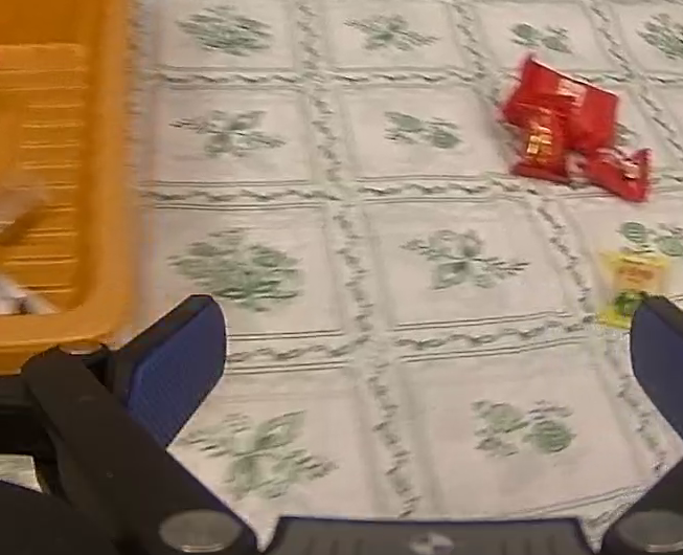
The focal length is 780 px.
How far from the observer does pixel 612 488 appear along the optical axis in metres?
0.273

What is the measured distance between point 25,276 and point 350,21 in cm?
25.1

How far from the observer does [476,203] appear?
0.365 meters

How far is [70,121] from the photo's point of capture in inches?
14.37

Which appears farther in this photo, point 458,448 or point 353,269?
point 353,269

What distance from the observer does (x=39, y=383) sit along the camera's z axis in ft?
0.304

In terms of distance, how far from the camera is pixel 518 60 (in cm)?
44.6

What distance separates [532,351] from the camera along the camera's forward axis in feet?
1.025

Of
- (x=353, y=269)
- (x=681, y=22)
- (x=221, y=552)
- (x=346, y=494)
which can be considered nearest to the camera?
(x=221, y=552)

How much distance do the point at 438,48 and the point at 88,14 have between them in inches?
7.99

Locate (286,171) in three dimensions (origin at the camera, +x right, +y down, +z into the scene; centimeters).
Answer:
(-2.6, -4.9, 36.4)

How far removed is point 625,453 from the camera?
0.283 metres

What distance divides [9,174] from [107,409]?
0.285 meters

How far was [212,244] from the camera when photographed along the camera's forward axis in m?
0.331

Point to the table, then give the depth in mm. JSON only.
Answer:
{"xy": [346, 106], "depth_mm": 399}

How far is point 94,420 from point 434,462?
207 millimetres

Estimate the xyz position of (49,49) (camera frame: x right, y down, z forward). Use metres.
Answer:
(-0.165, -0.119, 0.399)

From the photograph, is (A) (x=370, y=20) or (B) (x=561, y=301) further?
(A) (x=370, y=20)
